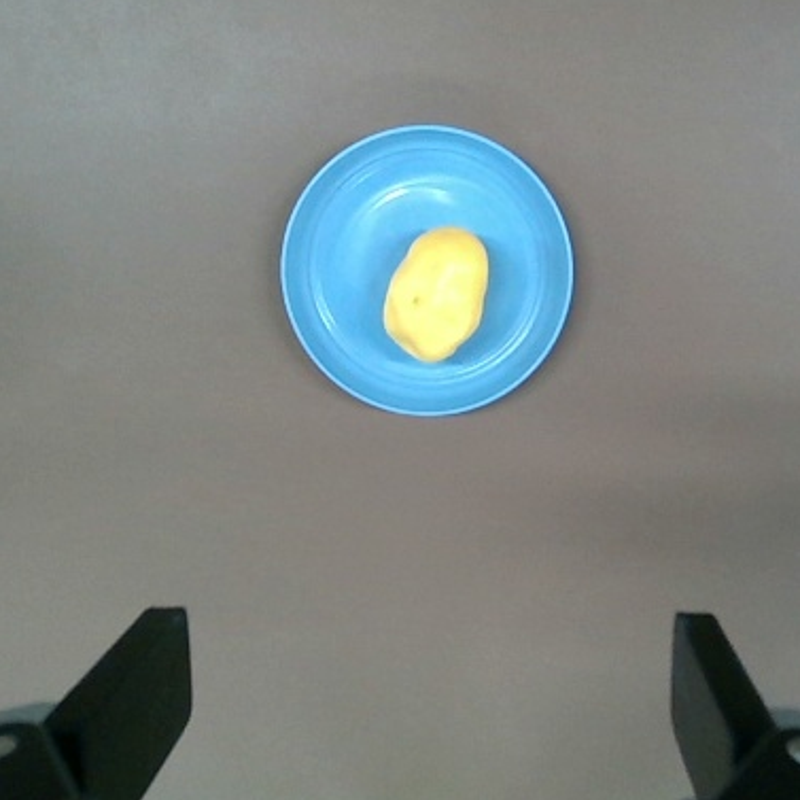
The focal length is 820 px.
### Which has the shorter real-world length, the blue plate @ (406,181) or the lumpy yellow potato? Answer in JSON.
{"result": "lumpy yellow potato"}

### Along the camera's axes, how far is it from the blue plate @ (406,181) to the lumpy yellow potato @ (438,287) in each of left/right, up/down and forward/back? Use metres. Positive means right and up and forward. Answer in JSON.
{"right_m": 0.024, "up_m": -0.075, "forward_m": -0.031}

